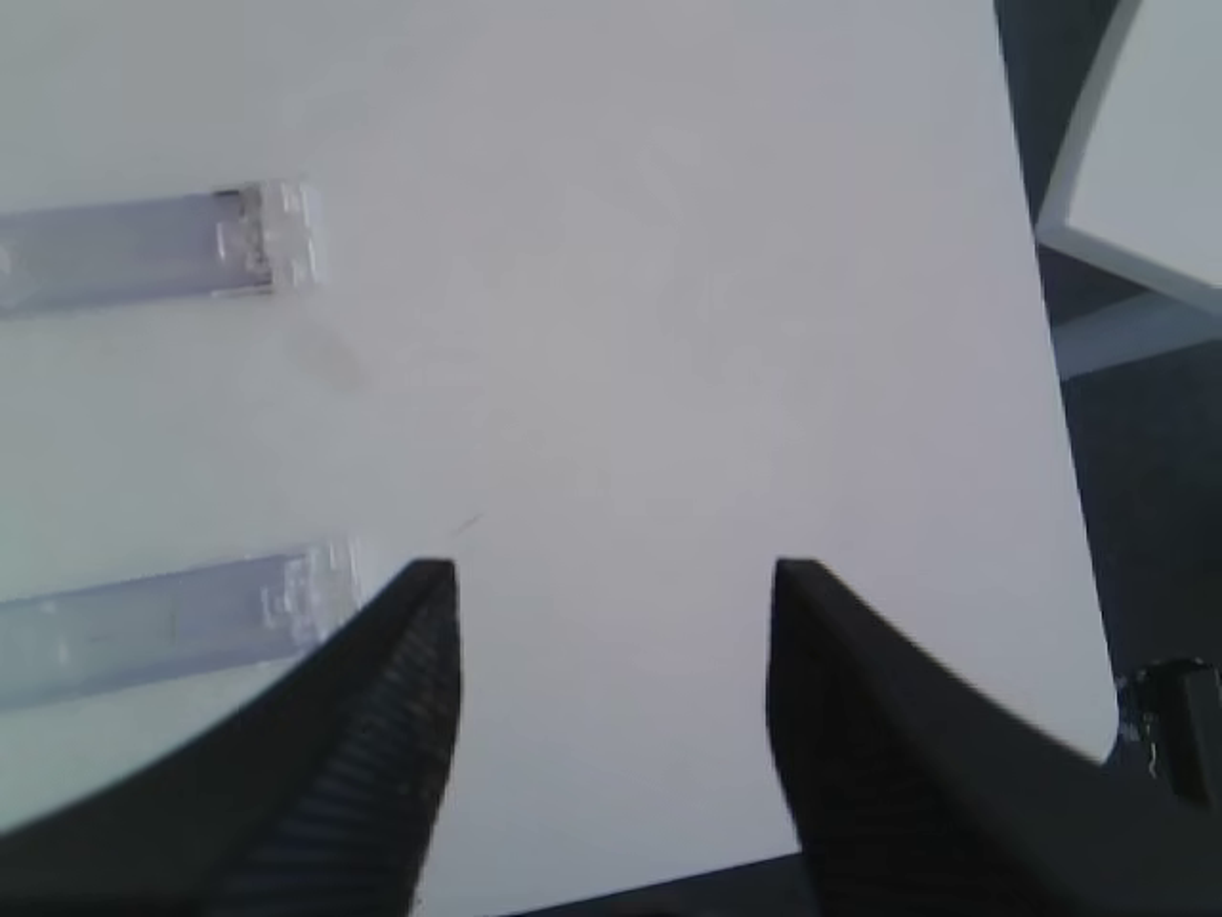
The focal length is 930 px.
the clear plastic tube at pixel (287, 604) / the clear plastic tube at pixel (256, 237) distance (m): 0.127
